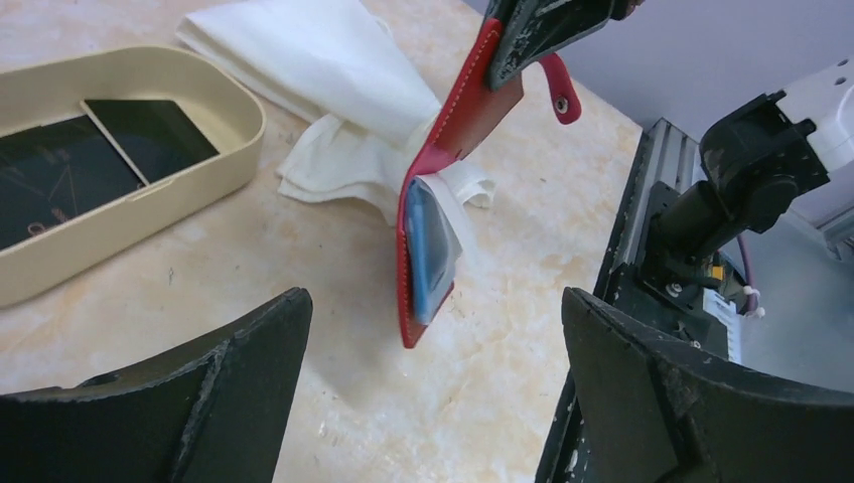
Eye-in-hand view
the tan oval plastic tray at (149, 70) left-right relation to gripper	left
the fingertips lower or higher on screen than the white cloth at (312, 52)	lower
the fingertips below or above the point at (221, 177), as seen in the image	below
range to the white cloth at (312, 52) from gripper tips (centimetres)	29
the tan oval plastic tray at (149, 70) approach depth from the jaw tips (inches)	7
